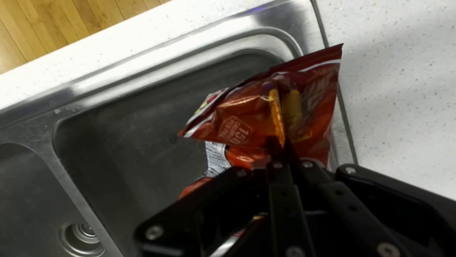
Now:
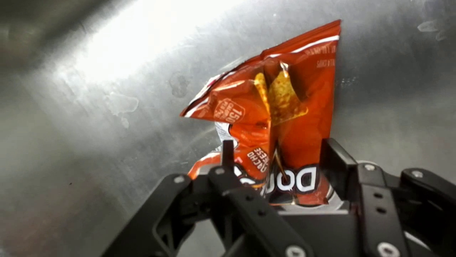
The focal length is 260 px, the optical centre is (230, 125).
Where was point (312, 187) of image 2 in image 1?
hidden
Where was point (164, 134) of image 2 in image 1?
[162, 160]
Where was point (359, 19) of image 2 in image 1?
hidden
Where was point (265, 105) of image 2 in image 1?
moved
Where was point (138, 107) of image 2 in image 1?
[150, 146]
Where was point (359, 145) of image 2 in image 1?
hidden
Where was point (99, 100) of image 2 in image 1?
[130, 142]
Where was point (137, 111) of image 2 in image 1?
[150, 148]
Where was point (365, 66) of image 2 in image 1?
hidden
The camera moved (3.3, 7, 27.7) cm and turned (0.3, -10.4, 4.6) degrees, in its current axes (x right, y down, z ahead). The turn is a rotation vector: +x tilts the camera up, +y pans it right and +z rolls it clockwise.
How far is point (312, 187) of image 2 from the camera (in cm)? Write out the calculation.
Match in image 1: hidden, so can't triangulate
Estimated depth ≈ 20.5 cm
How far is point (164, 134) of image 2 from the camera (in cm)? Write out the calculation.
Match in image 1: (162, 160)
Lens distortion: small
Corrected for the turn = (162, 160) rotated by (-0.3, 10.4, -4.6) degrees = (214, 164)
Shift in x = 214 − 164 = 50 px
Pixels from centre = 214 − 230 = -16 px
Depth = (focal length × move right − pixels from centre × move ahead) / shift = (260 × 3.3 − (-16) × 27.7) / 50 = (858 − (-443.2)) / 50 = 1301.2 / 50 = 26.0 cm
